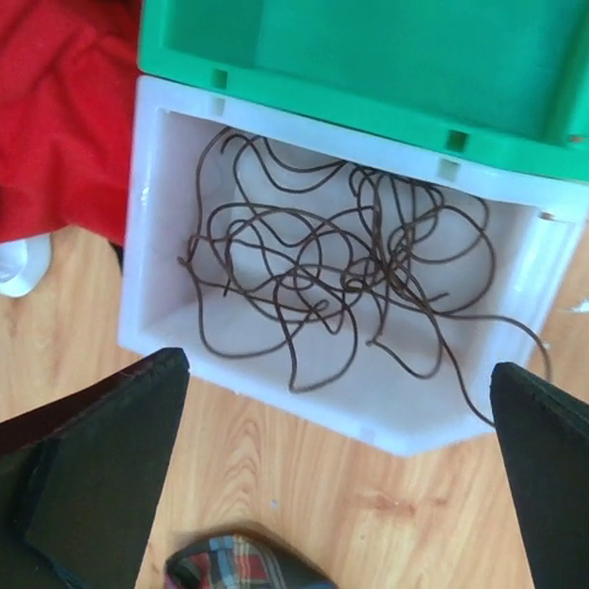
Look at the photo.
(1) For a robot that picked up the white bin at [400, 411], which way would it carry it to reach the plaid cloth at [227, 563], left or right in the frame?
Solution: left
(2) If the plaid cloth at [227, 563] is your reference, is the white bin at [400, 411] up or down in this image?
Solution: up
(3) In this wrist-camera image, is the white bin at [400, 411] closer to the camera than the plaid cloth at [227, 563] or farther from it?
Solution: closer
